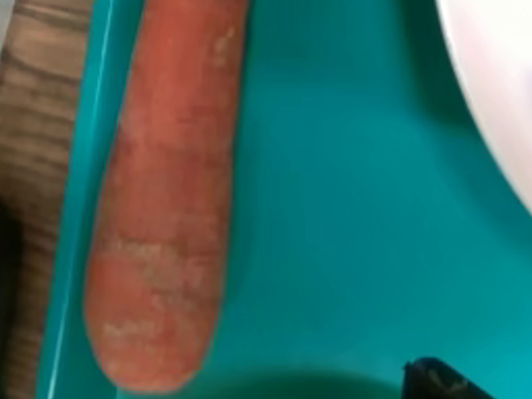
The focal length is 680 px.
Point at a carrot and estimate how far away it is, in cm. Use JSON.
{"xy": [163, 219], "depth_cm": 13.1}
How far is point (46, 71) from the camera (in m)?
0.162
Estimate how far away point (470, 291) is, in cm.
14.4
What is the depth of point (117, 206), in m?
0.133
